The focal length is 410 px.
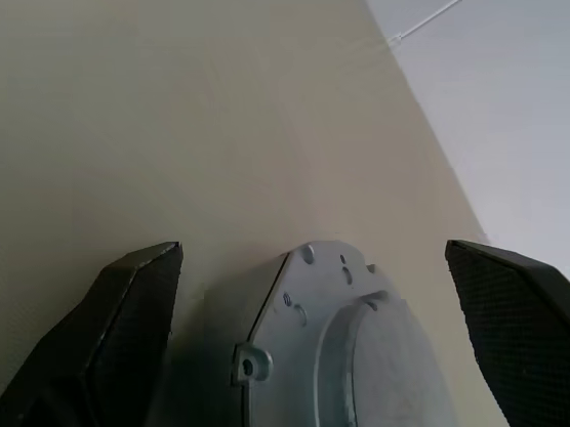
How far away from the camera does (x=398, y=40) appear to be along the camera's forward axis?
50.9cm

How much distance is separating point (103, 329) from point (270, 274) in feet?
0.168

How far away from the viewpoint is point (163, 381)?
0.089 meters

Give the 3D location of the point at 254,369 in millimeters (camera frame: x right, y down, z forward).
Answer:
(-6, 31, 80)

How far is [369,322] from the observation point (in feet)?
0.324

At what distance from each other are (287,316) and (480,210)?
0.483 meters

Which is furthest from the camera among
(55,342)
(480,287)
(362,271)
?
(362,271)

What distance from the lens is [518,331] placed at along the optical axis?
2.88 inches

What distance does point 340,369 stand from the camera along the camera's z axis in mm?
88

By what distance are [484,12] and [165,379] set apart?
526mm

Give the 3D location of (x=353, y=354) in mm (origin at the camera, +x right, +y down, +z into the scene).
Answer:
(15, 32, 91)

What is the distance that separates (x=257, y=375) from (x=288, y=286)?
2.4 cm

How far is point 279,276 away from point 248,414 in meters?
0.033

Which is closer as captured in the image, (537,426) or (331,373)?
(537,426)

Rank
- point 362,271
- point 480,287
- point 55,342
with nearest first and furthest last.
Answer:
point 55,342 → point 480,287 → point 362,271

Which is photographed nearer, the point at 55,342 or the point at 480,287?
the point at 55,342

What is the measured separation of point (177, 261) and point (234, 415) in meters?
0.035

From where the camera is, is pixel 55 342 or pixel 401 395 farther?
pixel 401 395

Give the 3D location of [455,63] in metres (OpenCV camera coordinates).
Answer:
(0.204, -0.179, 0.488)

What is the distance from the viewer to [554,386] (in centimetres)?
6.5

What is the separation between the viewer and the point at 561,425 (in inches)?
2.49

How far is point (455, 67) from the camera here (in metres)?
0.488

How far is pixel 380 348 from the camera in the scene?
98 millimetres
